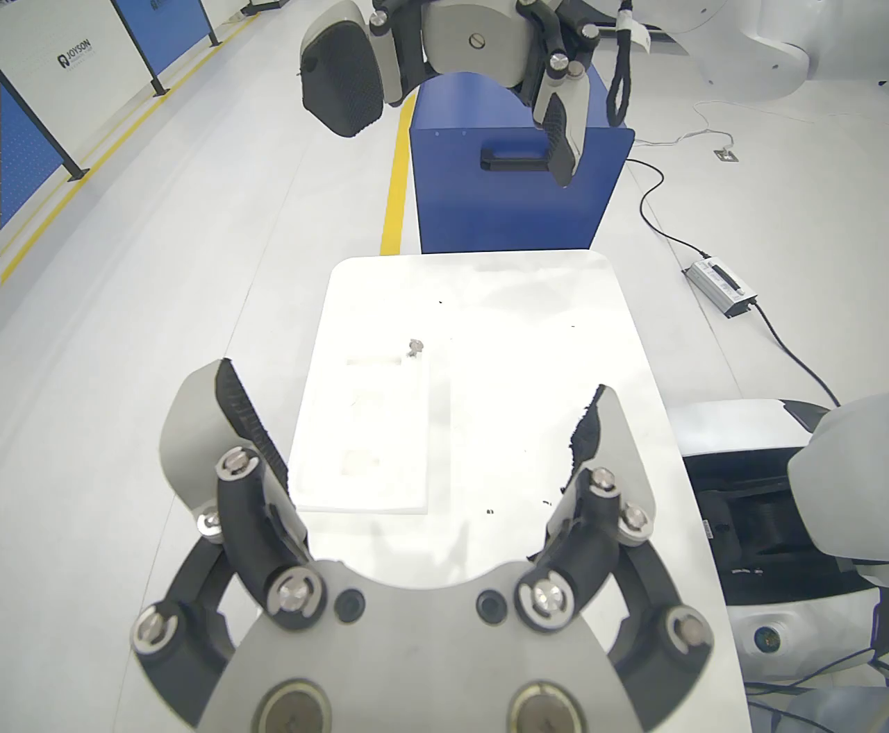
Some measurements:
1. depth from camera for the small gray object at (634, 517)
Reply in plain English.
Relative to the camera, the small gray object at (634, 517) sits at a depth of 3.0 inches.
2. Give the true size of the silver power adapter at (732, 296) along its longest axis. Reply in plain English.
Taking its longest dimension, the silver power adapter at (732, 296) measures about 11.2 inches.
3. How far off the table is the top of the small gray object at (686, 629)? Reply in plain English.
Measured up from the table, the highest point of the small gray object at (686, 629) is at 16.8 inches.
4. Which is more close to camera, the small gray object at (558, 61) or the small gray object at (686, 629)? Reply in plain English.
Comparing the small gray object at (558, 61) and the small gray object at (686, 629), the smaller distance from the camera belongs to the small gray object at (686, 629).
